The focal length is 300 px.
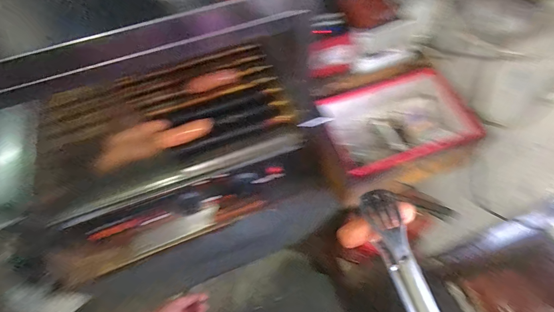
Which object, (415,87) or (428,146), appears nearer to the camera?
(428,146)

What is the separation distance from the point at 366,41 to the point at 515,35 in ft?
0.853

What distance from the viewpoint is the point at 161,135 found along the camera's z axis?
559 mm

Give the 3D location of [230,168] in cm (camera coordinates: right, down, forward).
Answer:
(-9.1, 2.4, 59.9)

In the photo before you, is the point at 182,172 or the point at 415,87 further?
the point at 415,87

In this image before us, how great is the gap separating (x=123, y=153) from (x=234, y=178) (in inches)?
8.21

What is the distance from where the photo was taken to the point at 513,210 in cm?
71.1

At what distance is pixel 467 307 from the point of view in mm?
1017

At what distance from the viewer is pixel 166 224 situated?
0.675 metres

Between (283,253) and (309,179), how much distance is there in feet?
2.069

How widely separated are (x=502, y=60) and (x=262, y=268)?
1079 millimetres

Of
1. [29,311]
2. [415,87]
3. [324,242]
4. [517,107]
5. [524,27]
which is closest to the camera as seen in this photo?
[524,27]

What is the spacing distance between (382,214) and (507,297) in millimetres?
960

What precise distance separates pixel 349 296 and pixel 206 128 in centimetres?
101.3

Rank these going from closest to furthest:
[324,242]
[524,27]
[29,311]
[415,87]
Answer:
[524,27] < [415,87] < [29,311] < [324,242]

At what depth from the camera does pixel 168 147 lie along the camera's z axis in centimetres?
57.4

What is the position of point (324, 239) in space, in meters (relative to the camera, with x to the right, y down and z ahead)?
(0.198, 0.347, 1.261)

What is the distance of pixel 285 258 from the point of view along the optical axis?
1277 mm

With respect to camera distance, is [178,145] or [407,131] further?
[407,131]

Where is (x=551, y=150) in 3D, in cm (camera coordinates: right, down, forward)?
(54.7, -1.2, 58.2)

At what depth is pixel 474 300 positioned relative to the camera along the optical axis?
102.6 cm

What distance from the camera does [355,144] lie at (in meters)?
0.732

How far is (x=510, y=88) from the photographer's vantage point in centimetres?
57.2
